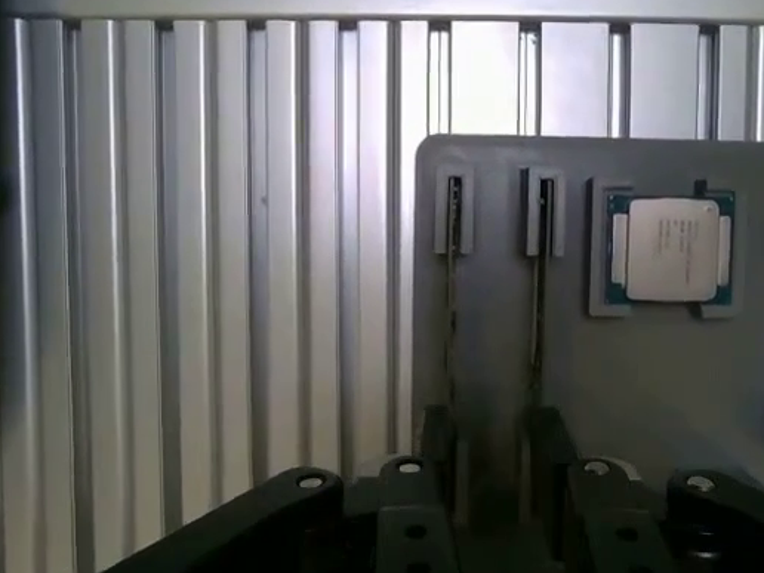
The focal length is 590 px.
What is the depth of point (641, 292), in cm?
23.9
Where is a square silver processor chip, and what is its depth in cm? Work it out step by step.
Pixel: (672, 242)
Edge pixels: (622, 250), (729, 250)
Apparent span = 729 - 622 = 107 px
Actual span: about 4.5 cm
Distance from the camera = focal length * actual span / apparent span = 590 * 4.5 / 107 = 24.8 cm
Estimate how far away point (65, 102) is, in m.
0.256
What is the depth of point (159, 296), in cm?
26.1
